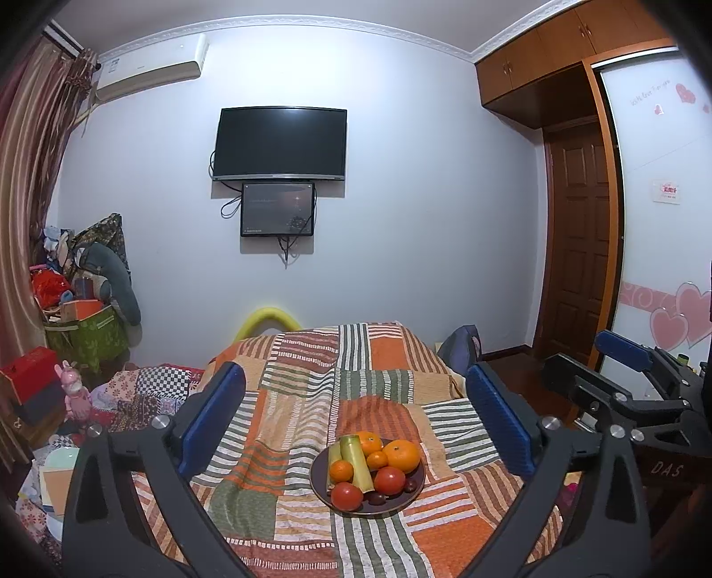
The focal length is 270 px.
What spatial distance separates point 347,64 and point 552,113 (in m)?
1.559

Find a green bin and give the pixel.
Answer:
(85, 334)

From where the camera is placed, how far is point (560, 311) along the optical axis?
1768 millimetres

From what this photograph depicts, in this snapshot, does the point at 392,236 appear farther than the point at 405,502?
Yes

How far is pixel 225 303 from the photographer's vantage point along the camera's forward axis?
56.59 inches

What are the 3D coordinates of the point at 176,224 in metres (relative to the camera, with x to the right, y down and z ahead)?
(-1.023, -0.357, 1.277)

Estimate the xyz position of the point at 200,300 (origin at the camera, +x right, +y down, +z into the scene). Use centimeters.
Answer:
(-90.0, 7.8, 139.6)

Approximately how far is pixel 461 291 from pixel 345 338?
1.220 metres

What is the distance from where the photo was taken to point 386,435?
493mm

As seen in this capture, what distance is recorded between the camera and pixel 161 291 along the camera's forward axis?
1.316 metres

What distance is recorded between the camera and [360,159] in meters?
1.482

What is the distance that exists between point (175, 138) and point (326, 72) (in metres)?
1.004

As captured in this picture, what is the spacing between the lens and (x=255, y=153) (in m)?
1.261

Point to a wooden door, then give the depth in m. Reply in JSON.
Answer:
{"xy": [579, 240], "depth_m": 1.565}

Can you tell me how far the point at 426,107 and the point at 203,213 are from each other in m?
1.560

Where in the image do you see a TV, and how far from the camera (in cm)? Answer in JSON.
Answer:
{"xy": [281, 142], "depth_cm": 128.5}

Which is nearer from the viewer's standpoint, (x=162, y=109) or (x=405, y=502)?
(x=405, y=502)

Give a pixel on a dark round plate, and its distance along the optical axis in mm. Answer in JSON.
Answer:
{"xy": [410, 497], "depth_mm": 318}

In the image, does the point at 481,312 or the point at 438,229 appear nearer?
the point at 438,229

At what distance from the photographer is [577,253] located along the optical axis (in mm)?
1591

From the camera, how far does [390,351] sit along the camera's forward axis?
0.842 meters

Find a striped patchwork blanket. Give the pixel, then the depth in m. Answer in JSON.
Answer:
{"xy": [294, 400], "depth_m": 0.609}
